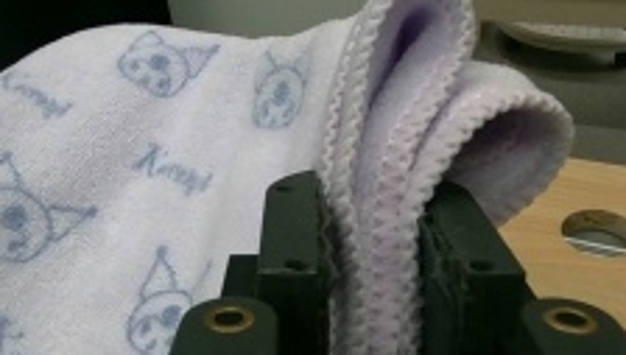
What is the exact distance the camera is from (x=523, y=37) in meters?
1.817

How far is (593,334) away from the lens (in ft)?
0.221

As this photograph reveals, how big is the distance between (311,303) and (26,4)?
1.468 meters

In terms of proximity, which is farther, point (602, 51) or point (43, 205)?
point (602, 51)

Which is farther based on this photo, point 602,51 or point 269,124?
point 602,51

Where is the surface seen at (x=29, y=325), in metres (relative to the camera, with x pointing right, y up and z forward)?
(-0.060, -0.032, 0.128)

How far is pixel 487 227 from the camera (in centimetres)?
8.5

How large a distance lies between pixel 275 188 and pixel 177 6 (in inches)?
66.43

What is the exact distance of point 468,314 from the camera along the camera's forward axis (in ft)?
0.245

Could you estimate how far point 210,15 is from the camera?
165.1 centimetres

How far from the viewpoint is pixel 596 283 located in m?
0.370

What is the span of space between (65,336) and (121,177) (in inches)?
1.82

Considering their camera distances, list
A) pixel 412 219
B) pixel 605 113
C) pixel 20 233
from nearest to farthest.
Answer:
pixel 412 219 → pixel 20 233 → pixel 605 113

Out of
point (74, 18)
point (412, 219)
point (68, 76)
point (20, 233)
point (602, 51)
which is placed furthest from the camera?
point (602, 51)

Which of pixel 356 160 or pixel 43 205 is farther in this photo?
pixel 43 205

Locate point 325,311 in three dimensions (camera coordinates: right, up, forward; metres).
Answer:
(0.002, -0.017, 0.079)

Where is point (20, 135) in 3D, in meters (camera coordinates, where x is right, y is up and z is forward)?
(-0.073, 0.011, 0.152)

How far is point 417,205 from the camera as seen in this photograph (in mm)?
91

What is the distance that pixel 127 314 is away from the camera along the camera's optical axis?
127mm

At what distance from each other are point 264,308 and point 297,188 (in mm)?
27

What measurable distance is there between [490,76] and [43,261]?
0.106 meters

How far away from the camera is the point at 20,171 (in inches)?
5.80
